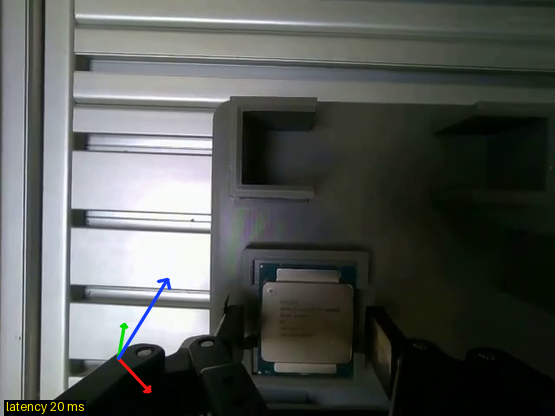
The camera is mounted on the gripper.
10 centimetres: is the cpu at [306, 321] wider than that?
Nope
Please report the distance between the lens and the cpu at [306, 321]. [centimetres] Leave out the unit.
15.6
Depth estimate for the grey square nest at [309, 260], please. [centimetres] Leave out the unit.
15.7
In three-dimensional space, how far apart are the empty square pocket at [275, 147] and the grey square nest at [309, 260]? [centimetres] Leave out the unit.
5.6
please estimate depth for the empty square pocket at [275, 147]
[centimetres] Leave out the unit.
16.7
